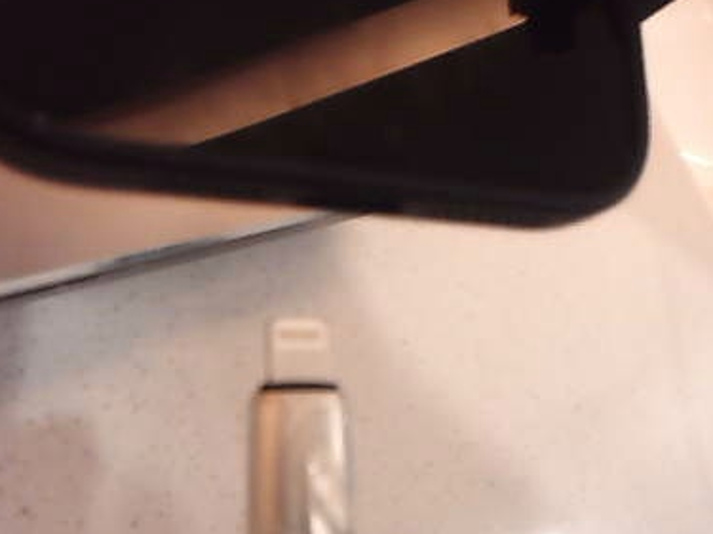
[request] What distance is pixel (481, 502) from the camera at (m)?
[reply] Around 0.261 m.
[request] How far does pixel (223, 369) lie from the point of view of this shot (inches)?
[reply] It's roughly 8.6 in from the lens.
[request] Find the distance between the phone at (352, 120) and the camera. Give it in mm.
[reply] It's about 92 mm away.
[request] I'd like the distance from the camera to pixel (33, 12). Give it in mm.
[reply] It's 82 mm away.
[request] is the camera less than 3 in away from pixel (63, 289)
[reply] No.
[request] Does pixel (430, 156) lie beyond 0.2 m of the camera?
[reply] No.
